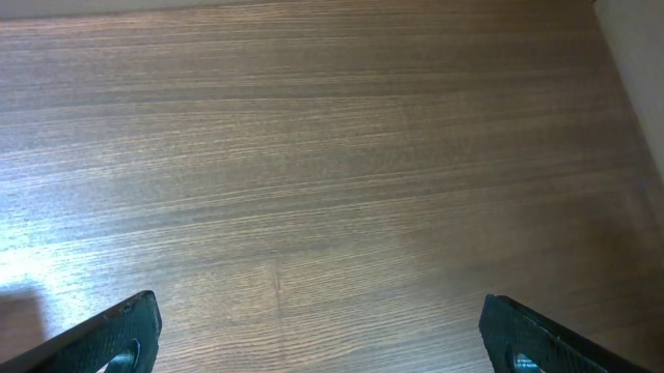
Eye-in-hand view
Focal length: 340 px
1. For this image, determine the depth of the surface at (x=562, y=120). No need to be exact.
42 centimetres
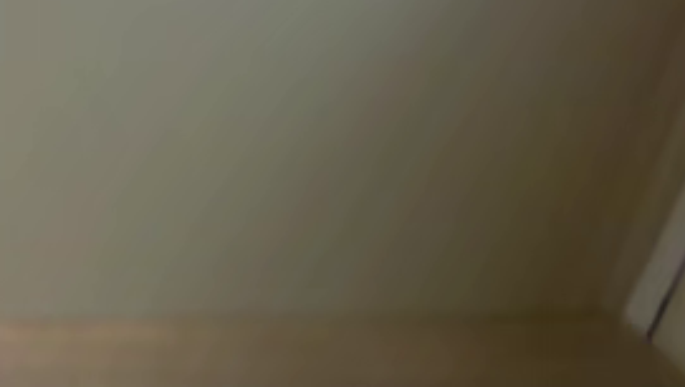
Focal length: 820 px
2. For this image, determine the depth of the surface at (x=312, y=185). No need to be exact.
67 centimetres
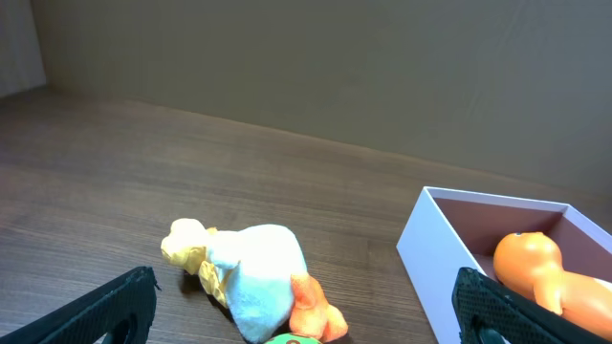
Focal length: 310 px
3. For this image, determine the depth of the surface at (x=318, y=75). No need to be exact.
57 centimetres
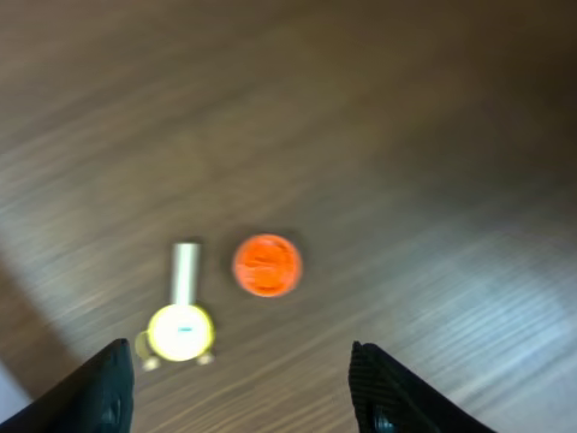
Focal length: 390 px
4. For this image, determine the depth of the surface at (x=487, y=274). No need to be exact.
38 centimetres
